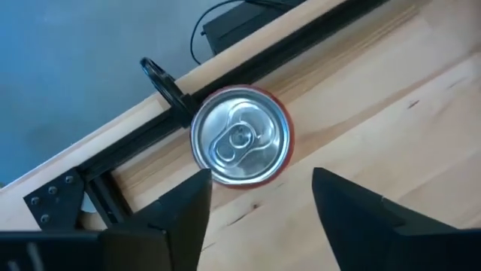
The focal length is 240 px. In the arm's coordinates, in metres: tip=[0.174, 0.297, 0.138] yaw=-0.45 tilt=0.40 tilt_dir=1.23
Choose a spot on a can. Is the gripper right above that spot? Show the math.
Can: pixel (241, 134)
Where the gripper would land: (263, 174)
Gap right in the picture ≈ -0.012 m
Gap up in the picture ≈ 0.022 m
Picture right, in the arm's axes = (cos(yaw), sin(yaw)) = (cos(-0.45), sin(-0.45)) = (0.900, -0.435)
Picture up, in the arm's axes = (-sin(yaw), cos(yaw)) = (0.435, 0.900)
Move = gap right * picture right + gap up * picture up = -0.012 * (0.900, -0.435) + 0.022 * (0.435, 0.900) = (-0.001, 0.025) m
Goal = tip + move = (0.174, 0.297) + (-0.001, 0.025) = (0.173, 0.322) m
Length of the move = sqrt((-0.001)^2 + 0.025^2) = 0.025 m
Lined up (within 0.02 m)? 0.025 >= 0.02, so no
